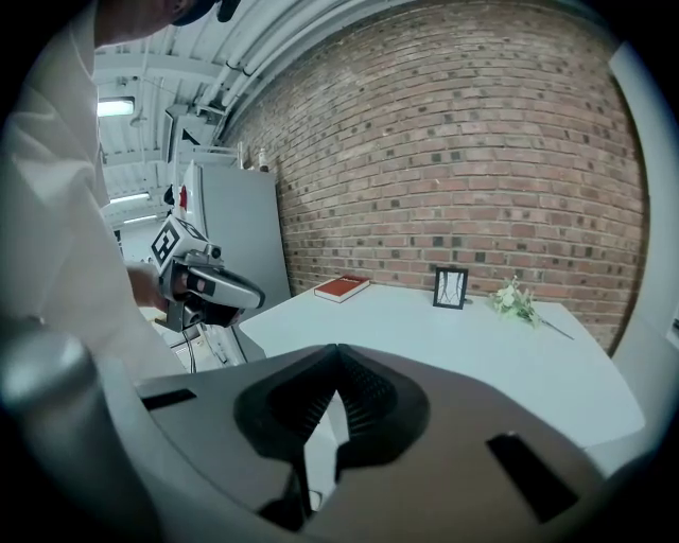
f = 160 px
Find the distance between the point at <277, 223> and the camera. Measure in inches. 42.4in
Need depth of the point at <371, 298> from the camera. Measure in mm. 690mm
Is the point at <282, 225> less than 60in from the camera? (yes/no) yes
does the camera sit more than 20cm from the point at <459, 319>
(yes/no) yes
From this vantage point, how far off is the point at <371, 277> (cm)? 85.6cm
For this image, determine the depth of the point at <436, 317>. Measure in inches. 19.3in
